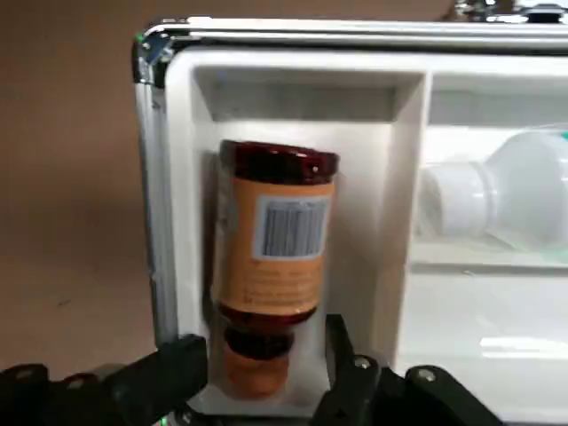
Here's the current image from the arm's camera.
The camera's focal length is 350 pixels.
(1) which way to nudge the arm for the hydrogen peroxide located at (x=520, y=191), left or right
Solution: right
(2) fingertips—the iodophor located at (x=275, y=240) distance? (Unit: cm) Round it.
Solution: 6 cm
